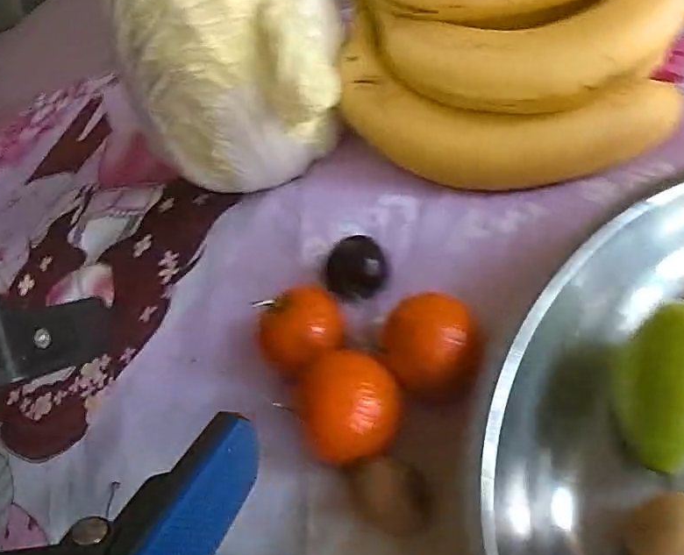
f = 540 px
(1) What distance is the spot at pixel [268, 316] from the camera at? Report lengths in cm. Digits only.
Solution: 21.0
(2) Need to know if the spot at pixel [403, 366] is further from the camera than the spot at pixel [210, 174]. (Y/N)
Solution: N
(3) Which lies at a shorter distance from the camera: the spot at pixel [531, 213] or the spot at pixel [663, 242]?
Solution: spot at pixel [663, 242]
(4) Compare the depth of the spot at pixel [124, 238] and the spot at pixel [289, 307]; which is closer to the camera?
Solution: spot at pixel [289, 307]
